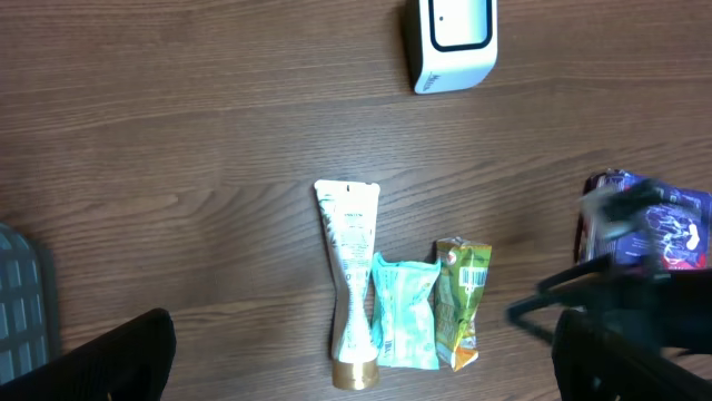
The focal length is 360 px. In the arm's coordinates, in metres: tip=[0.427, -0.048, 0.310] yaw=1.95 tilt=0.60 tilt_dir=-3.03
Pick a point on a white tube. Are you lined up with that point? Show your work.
White tube: pixel (347, 198)
Where the gripper would land if it went straight down: (306, 264)
Offset right in the image ≈ 0.041 m
Offset up in the image ≈ 0.071 m
Image right, in the arm's axes = (cos(yaw), sin(yaw)) = (cos(1.95), sin(1.95)) = (-0.370, 0.929)
Image up, in the arm's axes = (-sin(yaw), cos(yaw)) = (-0.929, -0.370)
Move = offset right * image right + offset up * image up = 0.041 * (-0.370, 0.929) + 0.071 * (-0.929, -0.370) = (-0.081, 0.012) m
New position = tip + move = (0.427, -0.048) + (-0.081, 0.012) = (0.346, -0.036) m
Distance to move = sqrt((-0.081)^2 + 0.012^2) = 0.082 m
Lined up (within 0.02 m)? 0.082 >= 0.02, so no
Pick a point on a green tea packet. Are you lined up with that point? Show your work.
Green tea packet: pixel (463, 255)
Where the gripper would land if it went straight down: (306, 264)
Offset right in the image ≈ 0.157 m
Offset up in the image ≈ 0.012 m
Image right, in the arm's axes = (cos(yaw), sin(yaw)) = (cos(1.95), sin(1.95)) = (-0.370, 0.929)
Image up, in the arm's axes = (-sin(yaw), cos(yaw)) = (-0.929, -0.370)
Move = offset right * image right + offset up * image up = 0.157 * (-0.370, 0.929) + 0.012 * (-0.929, -0.370) = (-0.069, 0.141) m
New position = tip + move = (0.427, -0.048) + (-0.069, 0.141) = (0.358, 0.093) m
Distance to move = sqrt((-0.069)^2 + 0.141^2) = 0.157 m
Lined up (within 0.02 m)? 0.157 >= 0.02, so no
